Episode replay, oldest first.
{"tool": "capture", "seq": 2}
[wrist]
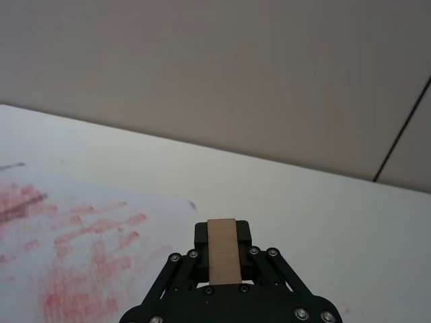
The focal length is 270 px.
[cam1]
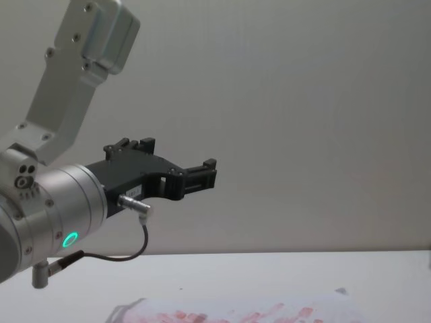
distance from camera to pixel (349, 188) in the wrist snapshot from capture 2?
38.4 cm

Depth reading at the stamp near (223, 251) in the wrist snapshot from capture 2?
14.9 cm

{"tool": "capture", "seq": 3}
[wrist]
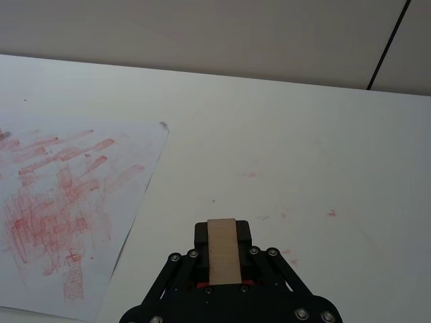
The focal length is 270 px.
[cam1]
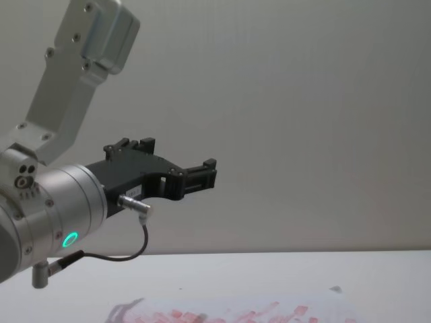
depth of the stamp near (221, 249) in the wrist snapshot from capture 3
14.9 cm

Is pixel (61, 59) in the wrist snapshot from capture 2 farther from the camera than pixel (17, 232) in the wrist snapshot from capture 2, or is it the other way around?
pixel (61, 59) in the wrist snapshot from capture 2

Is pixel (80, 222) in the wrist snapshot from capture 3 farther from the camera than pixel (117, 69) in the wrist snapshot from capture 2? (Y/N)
N

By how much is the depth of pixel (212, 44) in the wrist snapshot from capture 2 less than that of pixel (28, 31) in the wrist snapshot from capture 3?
6.6 cm

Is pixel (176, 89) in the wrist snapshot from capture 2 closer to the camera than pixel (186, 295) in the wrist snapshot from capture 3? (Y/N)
N

